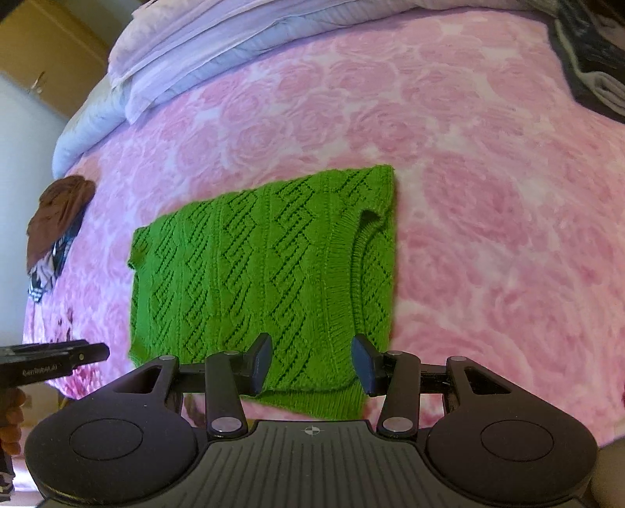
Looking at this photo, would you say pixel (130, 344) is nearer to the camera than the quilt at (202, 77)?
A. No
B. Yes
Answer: B.
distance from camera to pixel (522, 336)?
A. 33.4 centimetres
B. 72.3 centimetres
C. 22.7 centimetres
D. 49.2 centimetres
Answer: C.
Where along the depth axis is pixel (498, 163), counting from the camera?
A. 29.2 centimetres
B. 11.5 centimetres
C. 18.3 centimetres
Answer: A.
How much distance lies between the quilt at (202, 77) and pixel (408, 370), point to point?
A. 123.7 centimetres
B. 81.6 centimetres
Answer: B.
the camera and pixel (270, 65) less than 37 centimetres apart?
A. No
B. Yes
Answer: A.
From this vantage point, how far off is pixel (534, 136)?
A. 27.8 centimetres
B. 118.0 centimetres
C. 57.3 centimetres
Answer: A.
